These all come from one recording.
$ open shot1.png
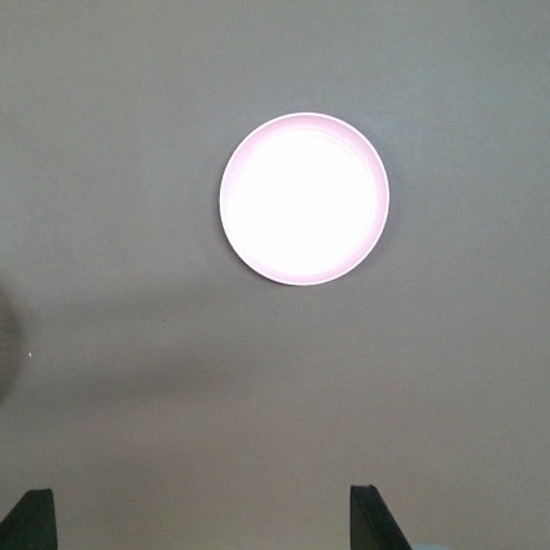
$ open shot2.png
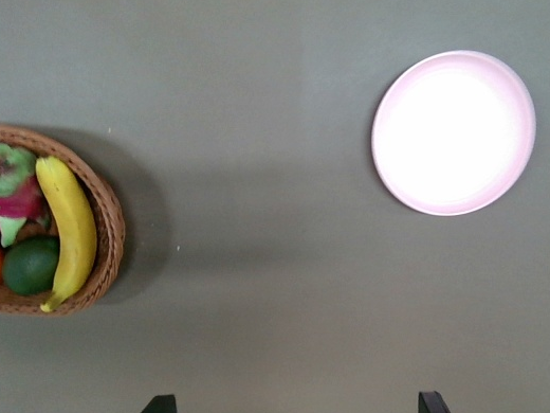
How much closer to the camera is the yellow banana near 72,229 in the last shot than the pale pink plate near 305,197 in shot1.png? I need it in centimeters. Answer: 8.9 cm
